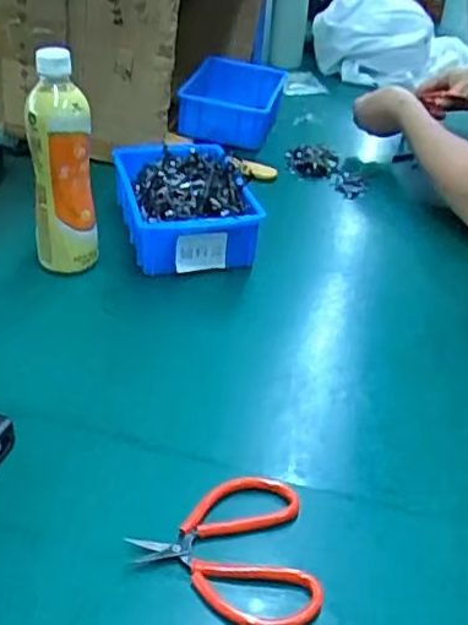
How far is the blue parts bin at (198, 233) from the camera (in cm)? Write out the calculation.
Edge pixels: (121, 212), (265, 212)
Actual size ~ 16.3 cm
Apparent size = 265 - 121 = 144 px
Focal length ~ 710 px
Distance = focal length * actual size / apparent size = 710 * 16.3 / 144 = 80.4 cm
